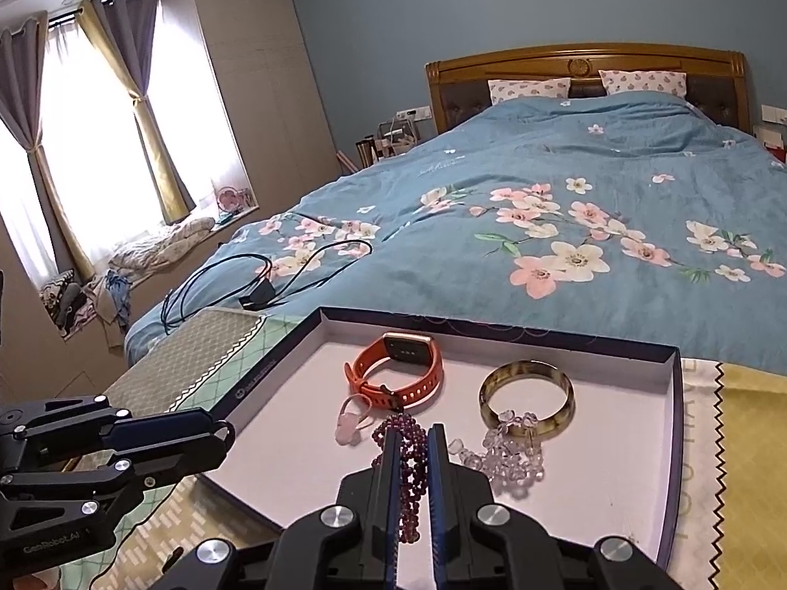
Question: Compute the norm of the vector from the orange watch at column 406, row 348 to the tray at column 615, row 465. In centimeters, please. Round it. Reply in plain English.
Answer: The vector from the orange watch at column 406, row 348 to the tray at column 615, row 465 has a length of 17 centimeters.

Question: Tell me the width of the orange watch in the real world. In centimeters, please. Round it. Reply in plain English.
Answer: The real width of the orange watch is roughly 6 centimeters.

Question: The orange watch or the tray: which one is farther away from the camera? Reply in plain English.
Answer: For the orange watch versus the tray, the deeper object is the orange watch.

